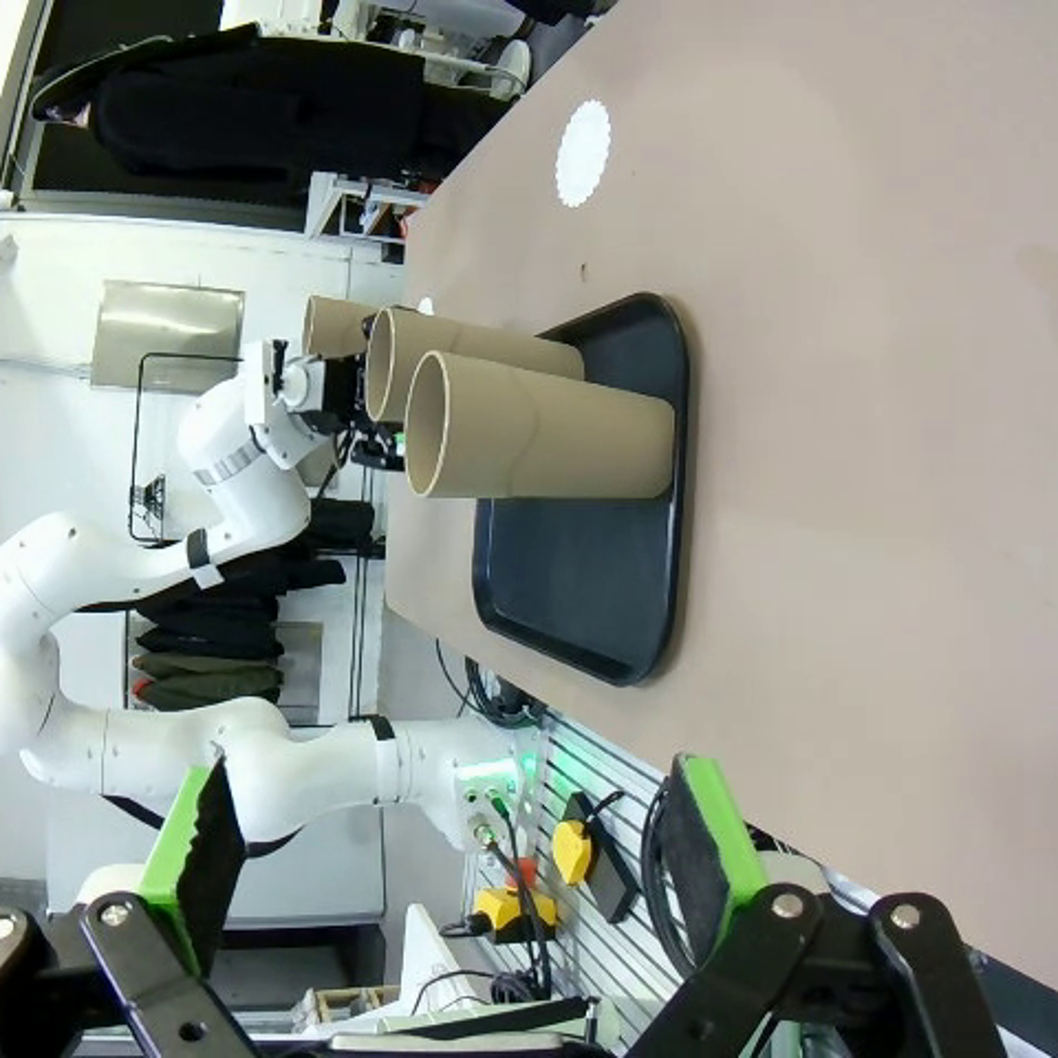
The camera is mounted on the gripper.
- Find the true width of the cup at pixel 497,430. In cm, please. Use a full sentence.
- Measured across, the cup at pixel 497,430 comes to 7.2 cm.
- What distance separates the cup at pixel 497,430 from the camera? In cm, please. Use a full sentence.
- In camera coordinates, the cup at pixel 497,430 has a depth of 43.2 cm.
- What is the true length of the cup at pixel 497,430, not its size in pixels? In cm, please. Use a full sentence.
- Lengthwise, the cup at pixel 497,430 comes in at around 16.8 cm.
